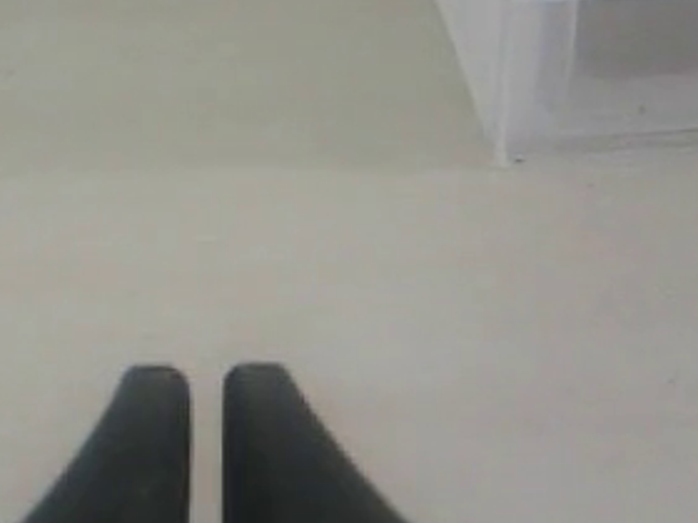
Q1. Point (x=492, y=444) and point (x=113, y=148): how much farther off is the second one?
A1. 12.6 cm

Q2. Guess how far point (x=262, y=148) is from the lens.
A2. 49.1 cm

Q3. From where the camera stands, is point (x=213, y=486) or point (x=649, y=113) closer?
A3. point (x=213, y=486)

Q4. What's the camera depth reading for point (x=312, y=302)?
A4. 41.6 cm

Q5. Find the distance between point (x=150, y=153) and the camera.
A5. 48.9 cm

